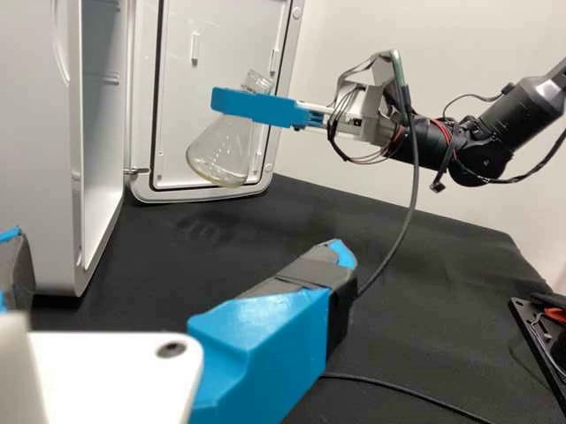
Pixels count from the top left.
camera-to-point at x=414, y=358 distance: 42.8 centimeters
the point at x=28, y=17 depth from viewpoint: 26.7 centimeters
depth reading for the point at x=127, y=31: 50.1 centimeters
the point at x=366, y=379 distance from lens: 38.2 centimeters
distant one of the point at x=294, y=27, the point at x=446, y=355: The point at x=294, y=27
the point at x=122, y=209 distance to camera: 59.7 centimeters
